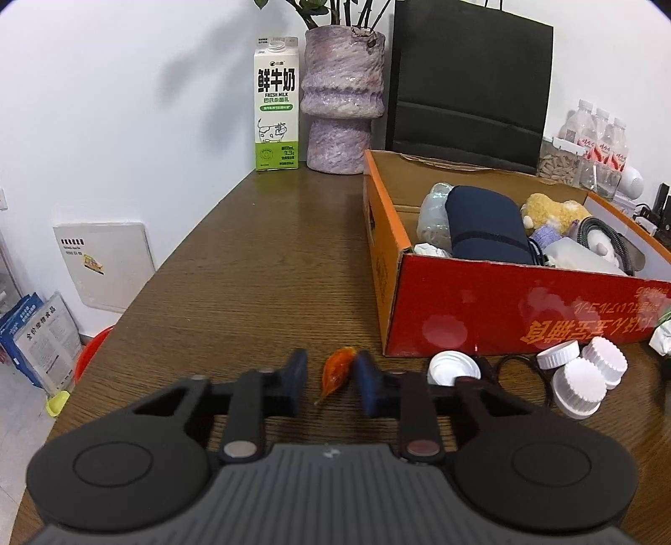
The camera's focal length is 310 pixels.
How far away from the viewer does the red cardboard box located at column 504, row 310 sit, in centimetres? 15.1cm.
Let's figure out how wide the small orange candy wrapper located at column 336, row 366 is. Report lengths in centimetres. 1.4cm.
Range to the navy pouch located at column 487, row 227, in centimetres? 21.4cm.
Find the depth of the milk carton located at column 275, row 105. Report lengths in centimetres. 43.4cm.
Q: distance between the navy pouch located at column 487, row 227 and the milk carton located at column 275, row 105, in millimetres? 383mm.
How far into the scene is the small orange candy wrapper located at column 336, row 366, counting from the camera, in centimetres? 16.4cm.
